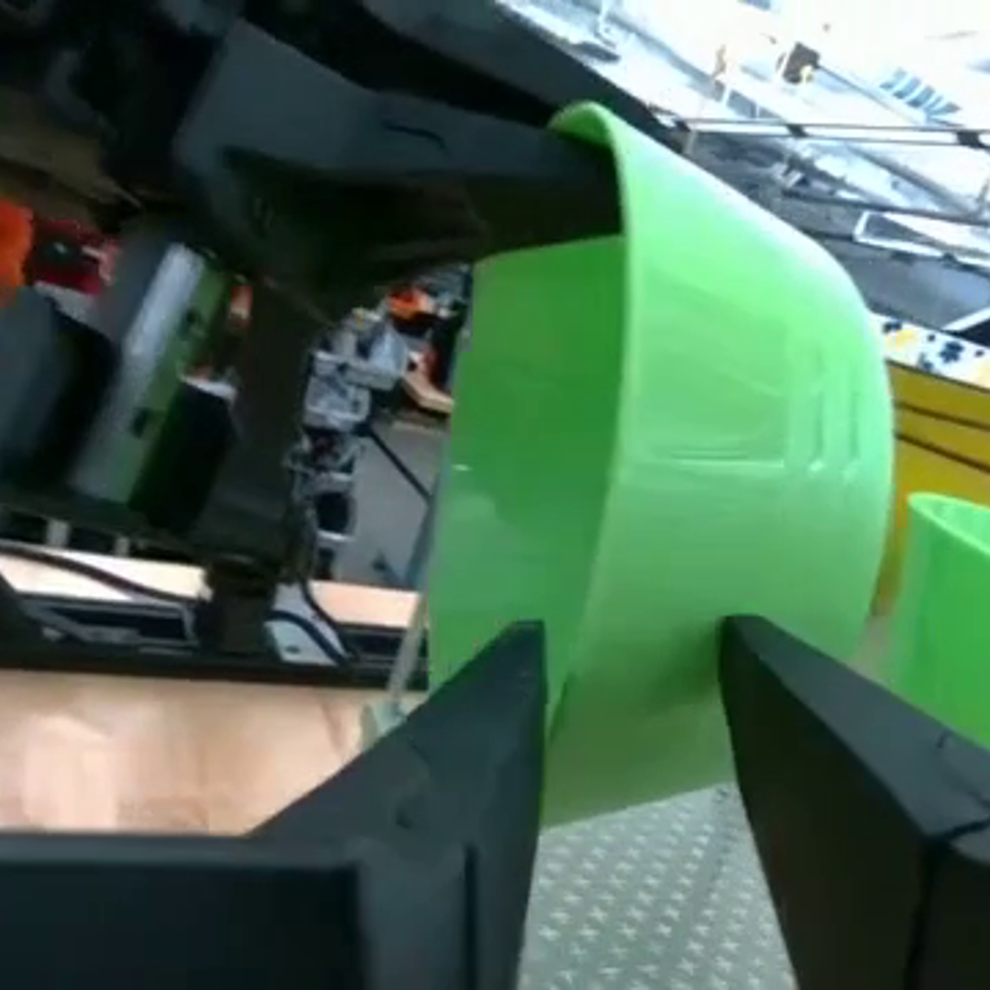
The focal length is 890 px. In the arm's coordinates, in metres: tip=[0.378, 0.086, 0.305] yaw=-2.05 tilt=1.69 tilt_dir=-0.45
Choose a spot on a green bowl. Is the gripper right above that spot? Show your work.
Green bowl: at (664, 496)
Where the gripper would land: (630, 645)
Gap right in the image ≈ -0.003 m
Gap up in the image ≈ -0.004 m
Image right, in the arm's axes = (cos(yaw), sin(yaw)) = (cos(-2.05), sin(-2.05)) = (-0.461, -0.887)
Image up, in the arm's axes = (-sin(yaw), cos(yaw)) = (0.887, -0.461)
Move = gap right × image right + gap up × image up = -0.003 × (-0.461, -0.887) + (-0.004) × (0.887, -0.461) = (-0.002, 0.005) m
Goal = tip + move = (0.378, 0.086) + (-0.002, 0.005) = (0.376, 0.091) m
Distance to move = √((-0.002)² + 0.005²) = 0.005 m
Lined up (within 0.02 m)? 0.005 < 0.02, so yes
